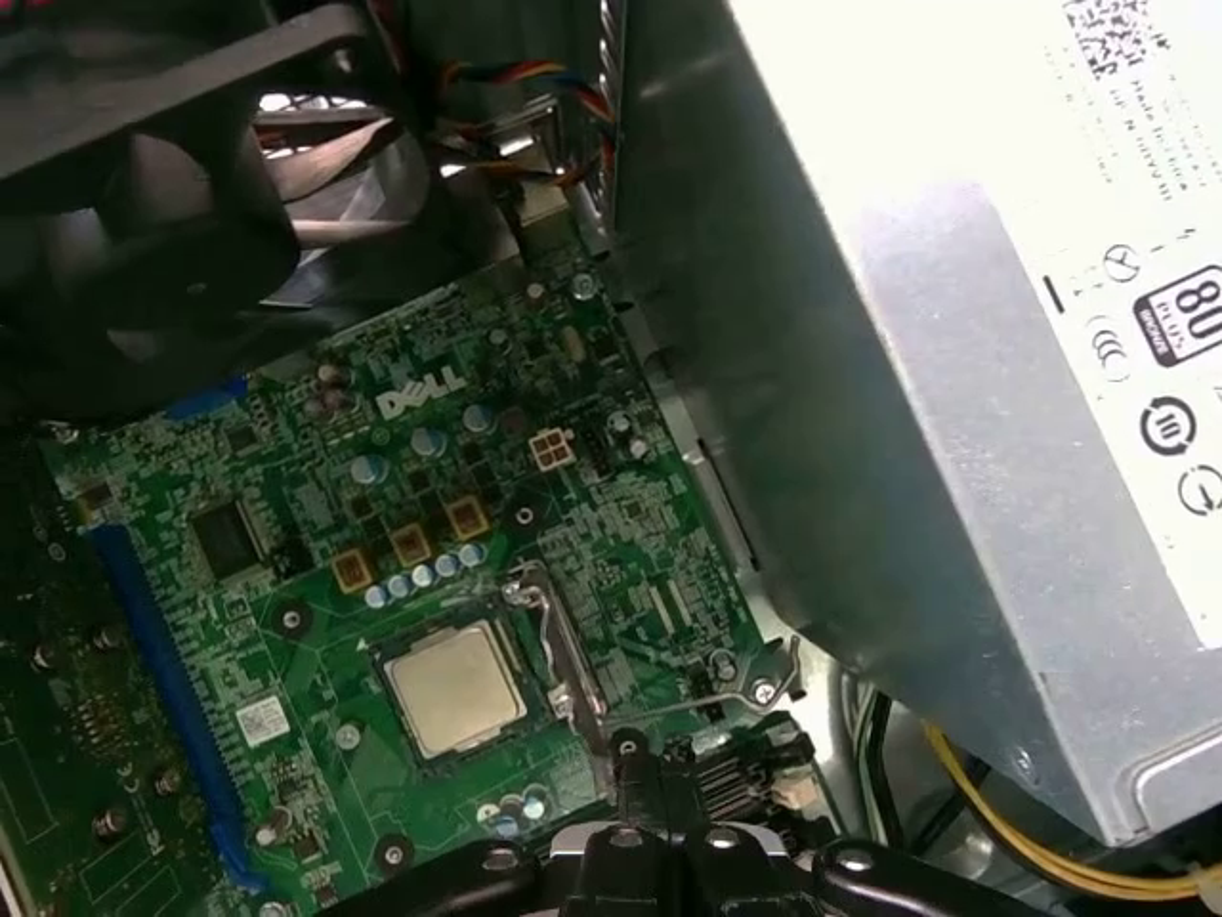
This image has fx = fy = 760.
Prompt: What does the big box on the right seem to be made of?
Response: It seems to be made of silvery sheet metal.

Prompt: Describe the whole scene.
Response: An open computer case is seen from above, with a green circuit board marked DELL and a bare processor sitting in its socket. A dark fan is at the upper left, and a large silver power supply with a white label fills the right side. Black gripper parts reach in from the bottom edge, near some black and yellow cables.

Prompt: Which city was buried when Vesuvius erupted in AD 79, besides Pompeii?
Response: Herculaneum was also buried by the eruption.

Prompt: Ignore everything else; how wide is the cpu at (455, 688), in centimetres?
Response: Roughly 3.3cm.

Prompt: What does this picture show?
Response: It shows the inside of a desktop computer, with a green Dell motherboard, an exposed processor, a fan and a metal power supply.

